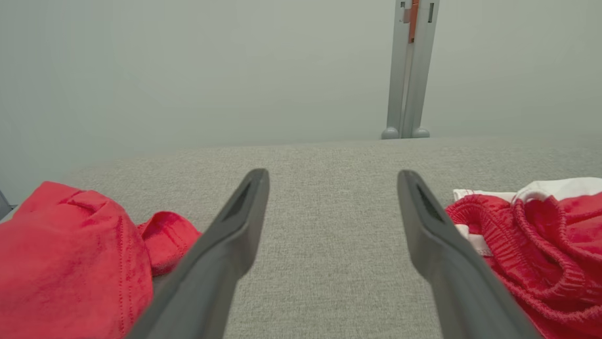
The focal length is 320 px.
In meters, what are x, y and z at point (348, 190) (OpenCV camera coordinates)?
(0.048, 0.020, 0.314)

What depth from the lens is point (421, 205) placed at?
0.087 meters

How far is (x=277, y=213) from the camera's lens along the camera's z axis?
0.960 feet

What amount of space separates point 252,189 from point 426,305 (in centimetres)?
16.8

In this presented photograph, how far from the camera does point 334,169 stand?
1.163 feet

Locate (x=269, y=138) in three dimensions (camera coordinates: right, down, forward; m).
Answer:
(-0.070, -0.071, 0.739)

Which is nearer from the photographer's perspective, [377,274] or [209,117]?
[377,274]

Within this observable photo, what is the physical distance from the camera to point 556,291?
0.538 ft

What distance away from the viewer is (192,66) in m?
0.656

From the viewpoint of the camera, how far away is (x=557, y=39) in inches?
23.33

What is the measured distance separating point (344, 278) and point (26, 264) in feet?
0.650

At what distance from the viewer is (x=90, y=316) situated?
0.195m

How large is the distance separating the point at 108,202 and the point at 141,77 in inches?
20.46

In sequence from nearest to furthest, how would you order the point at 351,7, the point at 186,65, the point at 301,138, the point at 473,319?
1. the point at 473,319
2. the point at 351,7
3. the point at 186,65
4. the point at 301,138

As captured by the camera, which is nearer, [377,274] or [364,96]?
[377,274]

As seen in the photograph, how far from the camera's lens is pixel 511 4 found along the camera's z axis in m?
0.565

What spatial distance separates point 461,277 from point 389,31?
24.82 inches

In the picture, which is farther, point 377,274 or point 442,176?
point 442,176

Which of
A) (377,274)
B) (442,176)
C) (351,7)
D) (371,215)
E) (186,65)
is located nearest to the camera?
(377,274)

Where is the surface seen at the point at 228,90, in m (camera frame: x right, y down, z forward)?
(-0.150, -0.166, 0.682)

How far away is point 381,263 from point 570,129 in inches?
29.53

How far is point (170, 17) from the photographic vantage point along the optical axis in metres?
0.607

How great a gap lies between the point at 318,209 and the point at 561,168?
270 millimetres
